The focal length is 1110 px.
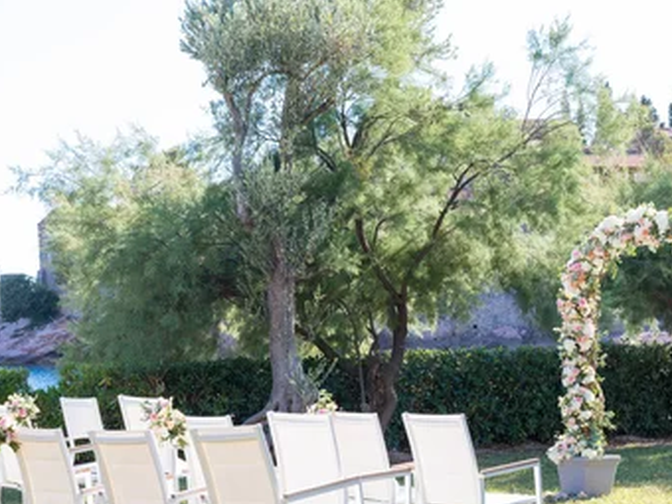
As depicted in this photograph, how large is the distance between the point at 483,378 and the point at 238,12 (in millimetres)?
6408

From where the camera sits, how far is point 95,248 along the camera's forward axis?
1372cm

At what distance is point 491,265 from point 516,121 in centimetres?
197

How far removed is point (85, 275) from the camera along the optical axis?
14.5 meters

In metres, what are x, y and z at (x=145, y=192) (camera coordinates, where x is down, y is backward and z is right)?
(-0.76, -14.17, -2.44)

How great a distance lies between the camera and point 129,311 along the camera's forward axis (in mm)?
13497

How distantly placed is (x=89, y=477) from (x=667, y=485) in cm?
587

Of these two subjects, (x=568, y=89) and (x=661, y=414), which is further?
(x=661, y=414)

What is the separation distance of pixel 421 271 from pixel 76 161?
15.9 ft

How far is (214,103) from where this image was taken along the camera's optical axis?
13.7 m

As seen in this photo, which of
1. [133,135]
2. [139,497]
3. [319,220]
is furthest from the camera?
[133,135]

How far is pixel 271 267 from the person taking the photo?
515 inches

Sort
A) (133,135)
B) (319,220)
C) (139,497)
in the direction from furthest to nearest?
(133,135) > (319,220) > (139,497)

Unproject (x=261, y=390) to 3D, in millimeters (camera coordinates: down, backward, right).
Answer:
(1806, -14430, -968)

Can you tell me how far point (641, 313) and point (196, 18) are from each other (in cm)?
818

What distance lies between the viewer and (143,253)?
43.1 feet

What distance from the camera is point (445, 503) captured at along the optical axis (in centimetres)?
656

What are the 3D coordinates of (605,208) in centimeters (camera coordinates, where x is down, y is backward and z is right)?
(-57, -1506, 359)

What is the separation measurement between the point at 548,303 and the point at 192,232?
5.09 metres

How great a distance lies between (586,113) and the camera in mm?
14235

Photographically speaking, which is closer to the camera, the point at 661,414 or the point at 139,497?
the point at 139,497

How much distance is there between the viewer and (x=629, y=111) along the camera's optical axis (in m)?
14.4
